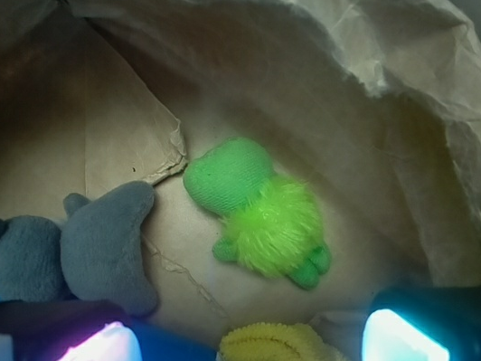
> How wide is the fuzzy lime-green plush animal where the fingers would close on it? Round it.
Roughly 4 centimeters
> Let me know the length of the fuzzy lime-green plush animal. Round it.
Roughly 6 centimeters
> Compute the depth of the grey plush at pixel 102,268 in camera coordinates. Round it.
Roughly 11 centimeters
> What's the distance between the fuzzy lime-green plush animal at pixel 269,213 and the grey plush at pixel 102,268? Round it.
Roughly 7 centimeters
